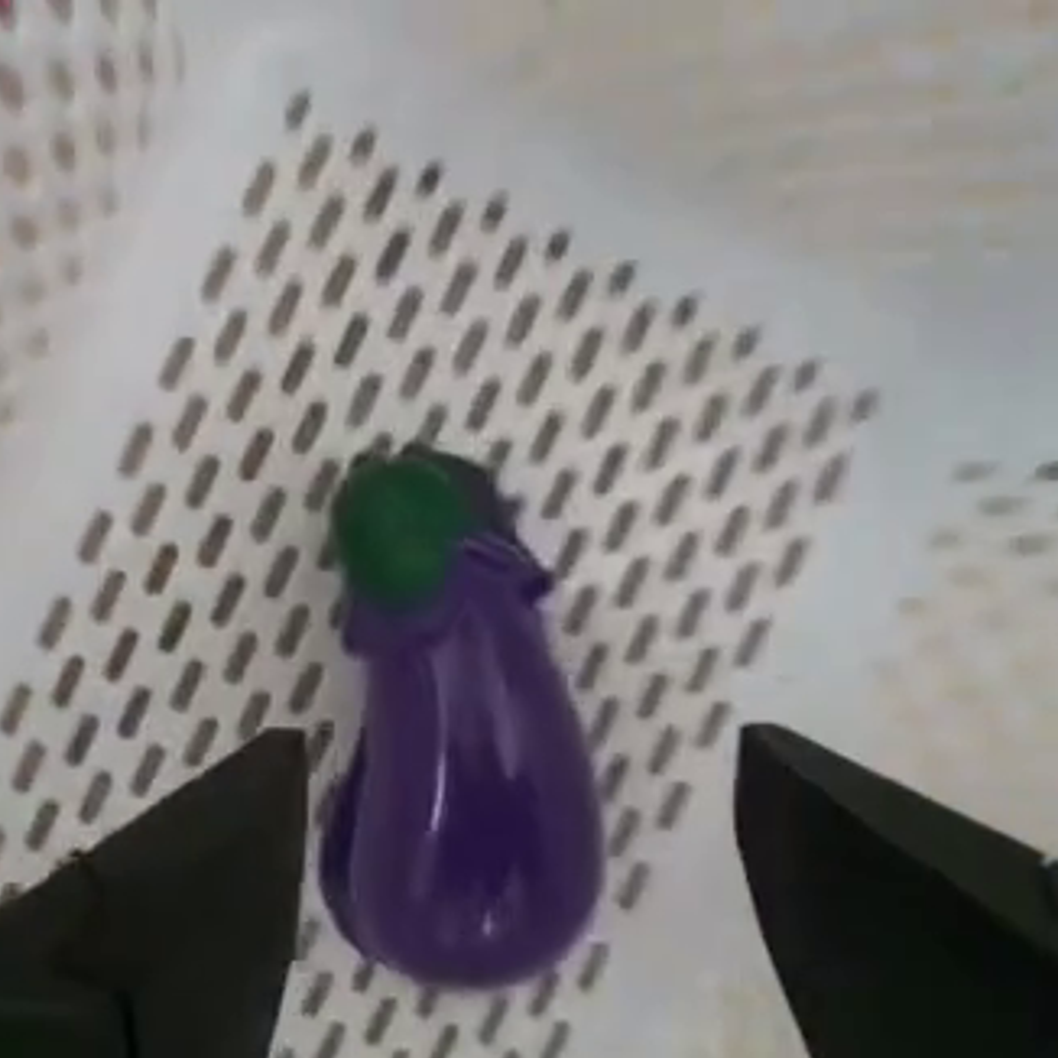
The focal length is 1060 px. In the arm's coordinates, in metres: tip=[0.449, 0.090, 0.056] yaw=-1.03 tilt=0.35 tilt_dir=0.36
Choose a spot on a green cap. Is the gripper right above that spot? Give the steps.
Green cap: pixel (400, 507)
Where the gripper would land: (497, 740)
Gap right in the picture ≈ -0.011 m
Gap up in the picture ≈ 0.028 m
Picture right, in the arm's axes = (cos(yaw), sin(yaw)) = (cos(-1.03), sin(-1.03)) = (0.515, -0.857)
Picture up, in the arm's axes = (-sin(yaw), cos(yaw)) = (0.857, 0.515)
Move = gap right × picture right + gap up × picture up = -0.011 × (0.515, -0.857) + 0.028 × (0.857, 0.515) = (0.018, 0.024) m
New position = tip + move = (0.449, 0.090) + (0.018, 0.024) = (0.467, 0.114) m
Length of the move = √(0.018² + 0.024²) = 0.030 m
Lined up (within 0.02 m)? 0.030 ≥ 0.02, so no
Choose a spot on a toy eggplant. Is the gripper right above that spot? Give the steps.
Toy eggplant: pixel (459, 855)
Where the gripper would land: (497, 740)
Gap right in the picture ≈ -0.005 m
Gap up in the picture ≈ -0.014 m
Picture right, in the arm's axes = (cos(yaw), sin(yaw)) = (cos(-1.03), sin(-1.03)) = (0.515, -0.857)
Picture up, in the arm's axes = (-sin(yaw), cos(yaw)) = (0.857, 0.515)
Move = gap right × picture right + gap up × picture up = -0.005 × (0.515, -0.857) + (-0.014) × (0.857, 0.515) = (-0.015, -0.003) m
New position = tip + move = (0.449, 0.090) + (-0.015, -0.003) = (0.434, 0.087) m
Length of the move = √((-0.015)² + (-0.003)²) = 0.015 m
Lined up (within 0.02 m)? 0.015 < 0.02, so yes
